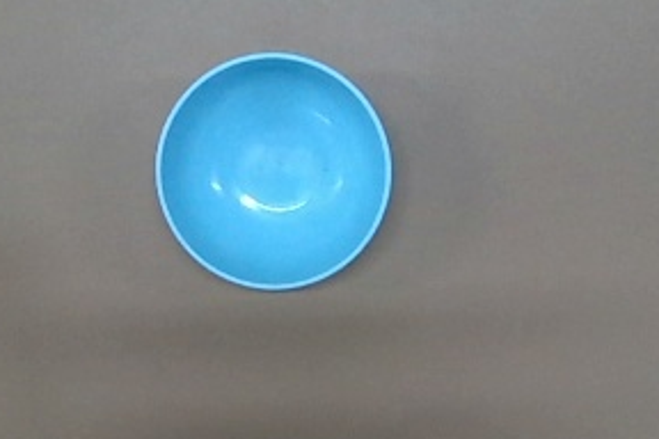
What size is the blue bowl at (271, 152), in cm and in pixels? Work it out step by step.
Actual size ≈ 13.6 cm
Edges: (273, 53), (273, 289)
Size in pixels = 289 - 53 = 236 px
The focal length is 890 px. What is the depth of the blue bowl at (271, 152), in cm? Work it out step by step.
Depth = focal length · actual size / size in pixels = 890 · 13.6 / 236 = 51.3 cm
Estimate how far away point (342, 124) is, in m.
0.527
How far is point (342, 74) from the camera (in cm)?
54.3
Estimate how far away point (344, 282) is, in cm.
57.0
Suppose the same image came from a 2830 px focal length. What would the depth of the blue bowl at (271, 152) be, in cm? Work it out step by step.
Depth = focal length · actual size / size in pixels = 2830 · 13.6 / 236 = 163.1 cm
